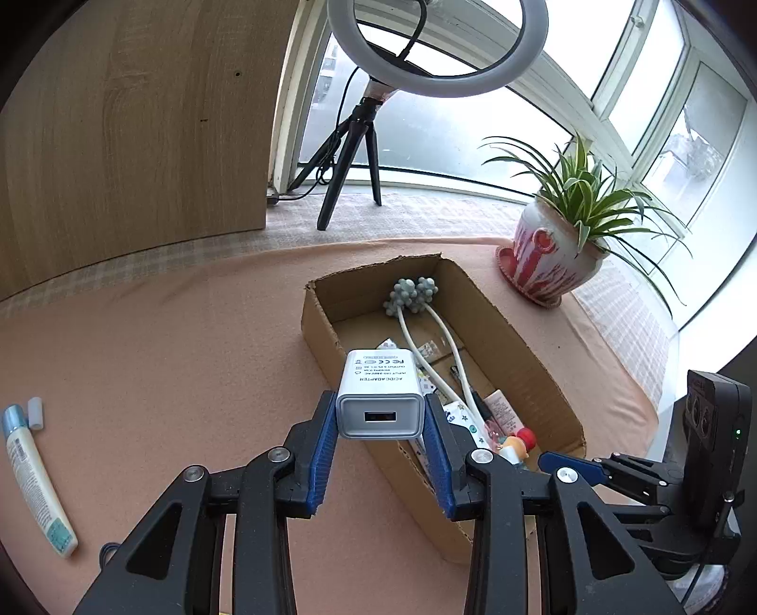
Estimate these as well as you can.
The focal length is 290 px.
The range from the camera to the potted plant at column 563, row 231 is 328 mm.
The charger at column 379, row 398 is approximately 30 mm in width.
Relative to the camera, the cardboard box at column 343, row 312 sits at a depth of 280 mm.
